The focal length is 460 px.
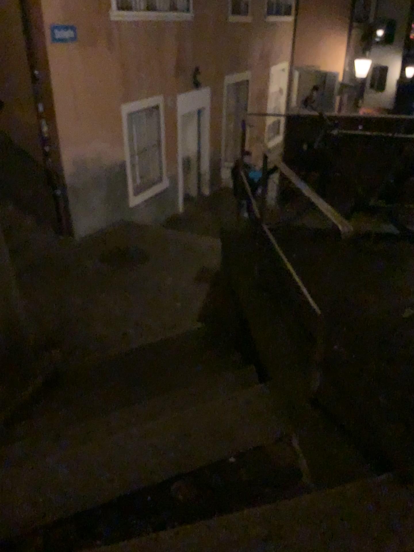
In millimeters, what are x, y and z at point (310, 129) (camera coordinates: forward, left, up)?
(3662, -829, 1117)

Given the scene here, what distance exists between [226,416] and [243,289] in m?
1.15

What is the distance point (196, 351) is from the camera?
3.59 meters

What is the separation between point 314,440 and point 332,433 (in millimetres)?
85

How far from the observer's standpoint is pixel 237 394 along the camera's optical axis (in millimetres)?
2309

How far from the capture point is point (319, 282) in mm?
3117

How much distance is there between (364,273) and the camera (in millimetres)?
3211

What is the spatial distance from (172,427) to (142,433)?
0.14 metres

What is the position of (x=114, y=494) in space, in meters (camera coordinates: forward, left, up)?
(1.70, 0.34, -0.82)

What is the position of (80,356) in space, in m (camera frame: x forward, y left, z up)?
(4.30, 1.18, -0.80)

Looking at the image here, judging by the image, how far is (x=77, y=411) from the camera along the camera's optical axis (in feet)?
8.27

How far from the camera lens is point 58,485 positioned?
1734 mm

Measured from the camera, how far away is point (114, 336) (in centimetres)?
477

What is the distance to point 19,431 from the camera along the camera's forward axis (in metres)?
2.35

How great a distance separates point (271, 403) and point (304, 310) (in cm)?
76

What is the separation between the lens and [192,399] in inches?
97.1
